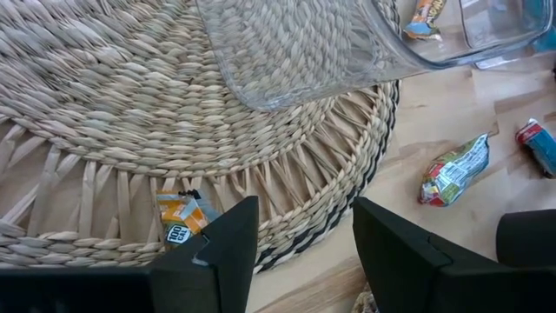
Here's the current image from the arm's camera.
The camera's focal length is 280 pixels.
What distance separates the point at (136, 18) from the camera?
Roughly 13.8 centimeters

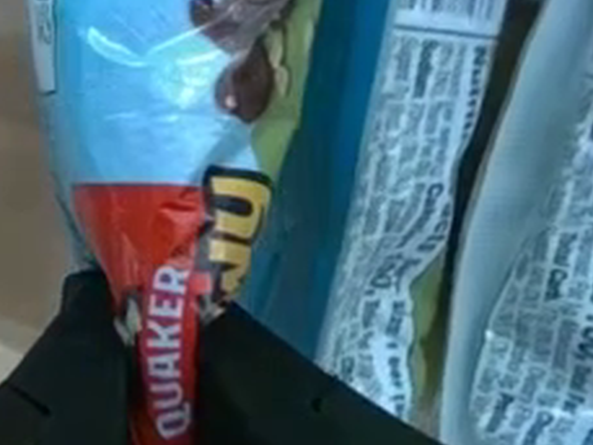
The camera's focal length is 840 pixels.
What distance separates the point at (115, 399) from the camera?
Roughly 7.1 centimeters

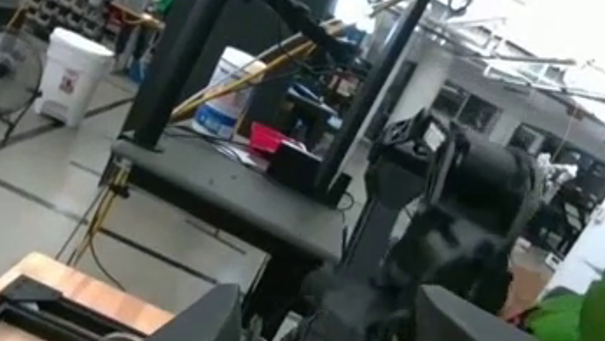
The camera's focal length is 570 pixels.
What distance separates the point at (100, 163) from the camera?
Roughly 361.6 centimeters

